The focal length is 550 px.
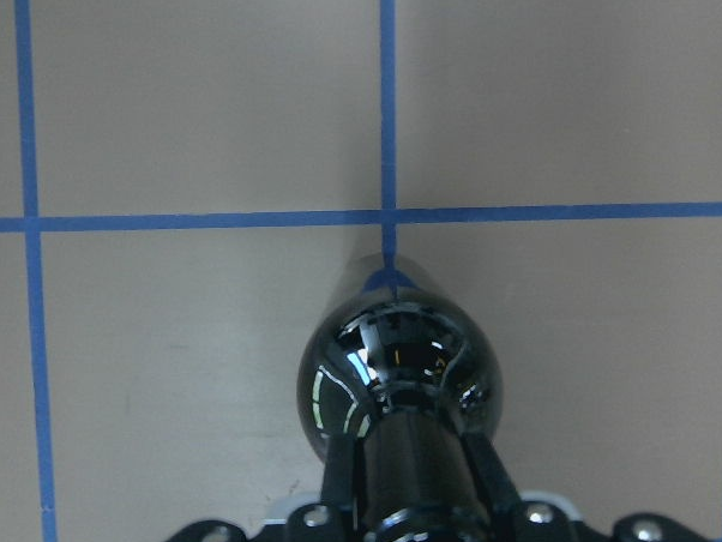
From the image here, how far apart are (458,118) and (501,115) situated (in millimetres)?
29

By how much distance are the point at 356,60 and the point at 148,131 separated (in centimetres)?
14.7

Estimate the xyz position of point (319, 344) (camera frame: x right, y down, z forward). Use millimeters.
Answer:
(-15, 26, 196)

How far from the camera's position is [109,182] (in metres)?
0.37

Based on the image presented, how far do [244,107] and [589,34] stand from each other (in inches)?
9.24

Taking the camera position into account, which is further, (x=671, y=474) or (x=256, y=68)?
(x=671, y=474)

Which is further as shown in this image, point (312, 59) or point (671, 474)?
point (671, 474)

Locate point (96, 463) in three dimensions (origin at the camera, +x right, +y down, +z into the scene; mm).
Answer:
(-184, 134, 389)

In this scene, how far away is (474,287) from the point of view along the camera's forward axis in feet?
1.25

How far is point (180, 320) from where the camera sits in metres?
0.38

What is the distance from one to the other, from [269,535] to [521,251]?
30.0 centimetres

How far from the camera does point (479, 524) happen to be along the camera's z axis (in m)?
0.12

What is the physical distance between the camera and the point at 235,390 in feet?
1.26

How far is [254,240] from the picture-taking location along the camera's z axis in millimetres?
376

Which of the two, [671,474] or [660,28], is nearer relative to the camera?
[660,28]

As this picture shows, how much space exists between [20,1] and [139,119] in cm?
10.8

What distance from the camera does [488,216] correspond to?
37.6 cm

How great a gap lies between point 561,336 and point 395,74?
211 mm

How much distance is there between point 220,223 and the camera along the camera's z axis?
0.38 metres

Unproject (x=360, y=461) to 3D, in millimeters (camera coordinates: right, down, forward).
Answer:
(0, 49, 144)

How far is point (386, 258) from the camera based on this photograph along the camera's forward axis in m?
0.37
